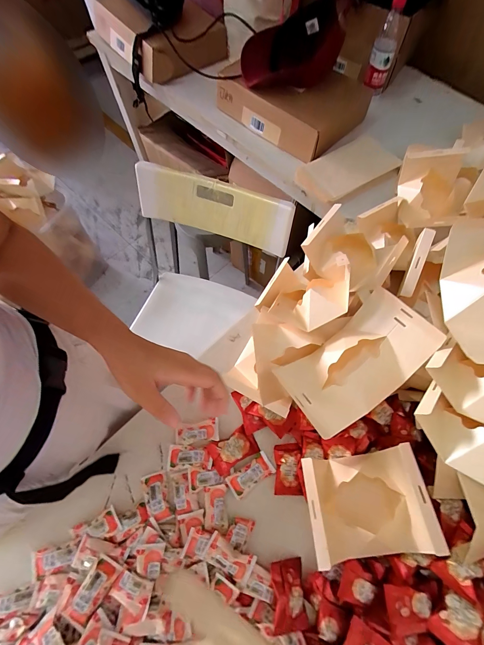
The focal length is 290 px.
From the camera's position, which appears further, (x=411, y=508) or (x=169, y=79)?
(x=169, y=79)

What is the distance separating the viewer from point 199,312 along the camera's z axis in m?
0.995

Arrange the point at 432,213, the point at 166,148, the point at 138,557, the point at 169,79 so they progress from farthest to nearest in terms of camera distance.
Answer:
the point at 166,148 > the point at 169,79 > the point at 432,213 > the point at 138,557

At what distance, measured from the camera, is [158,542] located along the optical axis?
1.424 ft

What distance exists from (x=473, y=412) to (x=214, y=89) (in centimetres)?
95.9

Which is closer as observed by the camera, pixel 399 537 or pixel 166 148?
pixel 399 537

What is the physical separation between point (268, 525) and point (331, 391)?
231 mm

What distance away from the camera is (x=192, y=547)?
43.1cm

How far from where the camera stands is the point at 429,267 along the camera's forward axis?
0.526 m

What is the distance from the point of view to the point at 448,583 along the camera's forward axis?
0.350 m

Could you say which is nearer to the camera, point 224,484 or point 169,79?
point 224,484

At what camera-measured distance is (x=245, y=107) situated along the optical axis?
2.597 feet

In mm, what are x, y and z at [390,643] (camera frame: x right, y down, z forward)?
(187, 403, 346)

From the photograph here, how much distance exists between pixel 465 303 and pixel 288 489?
0.392 m

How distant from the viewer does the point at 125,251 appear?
1.540 m

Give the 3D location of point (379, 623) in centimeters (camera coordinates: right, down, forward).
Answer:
(17.6, 38.5, 35.3)

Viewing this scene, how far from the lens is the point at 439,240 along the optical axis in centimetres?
61.5

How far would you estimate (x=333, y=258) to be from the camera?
1.821 feet

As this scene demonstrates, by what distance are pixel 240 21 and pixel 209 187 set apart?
1.771ft

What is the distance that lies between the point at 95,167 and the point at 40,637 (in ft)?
6.762

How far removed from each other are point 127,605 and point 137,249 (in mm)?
1400

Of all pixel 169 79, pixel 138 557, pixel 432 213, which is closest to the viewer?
pixel 138 557

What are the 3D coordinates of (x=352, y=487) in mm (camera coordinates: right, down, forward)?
(169, 251, 427)
